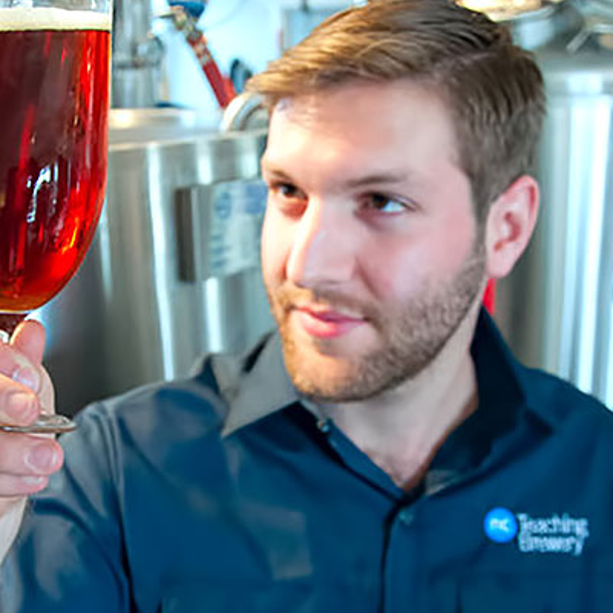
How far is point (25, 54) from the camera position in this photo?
0.35m

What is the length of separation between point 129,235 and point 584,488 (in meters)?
0.51

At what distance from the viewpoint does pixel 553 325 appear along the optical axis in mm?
1809

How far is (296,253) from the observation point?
802 millimetres

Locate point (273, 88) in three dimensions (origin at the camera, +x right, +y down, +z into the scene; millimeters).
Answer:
(-29, -192, 841)

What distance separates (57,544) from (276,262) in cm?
30

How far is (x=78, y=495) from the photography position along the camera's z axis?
80 centimetres

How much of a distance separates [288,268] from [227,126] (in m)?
0.32

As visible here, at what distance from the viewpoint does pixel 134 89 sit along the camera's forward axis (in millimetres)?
1253

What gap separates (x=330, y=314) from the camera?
32.3 inches

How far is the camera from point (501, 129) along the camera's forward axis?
886 mm

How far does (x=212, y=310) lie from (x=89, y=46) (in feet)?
2.39

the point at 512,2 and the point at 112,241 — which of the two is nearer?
the point at 112,241

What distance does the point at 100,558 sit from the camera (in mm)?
797

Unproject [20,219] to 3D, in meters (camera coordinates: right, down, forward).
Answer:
(-0.10, -0.03, 0.34)

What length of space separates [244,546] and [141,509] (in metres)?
0.09

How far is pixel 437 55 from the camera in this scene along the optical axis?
82 cm

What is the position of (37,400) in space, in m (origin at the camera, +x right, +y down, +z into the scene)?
(-0.10, 0.04, 0.36)

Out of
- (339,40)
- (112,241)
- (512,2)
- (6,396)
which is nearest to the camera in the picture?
(6,396)

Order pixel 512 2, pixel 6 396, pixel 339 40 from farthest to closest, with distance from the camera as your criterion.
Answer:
pixel 512 2 → pixel 339 40 → pixel 6 396

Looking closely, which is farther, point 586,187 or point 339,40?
point 586,187

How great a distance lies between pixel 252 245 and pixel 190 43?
28 cm
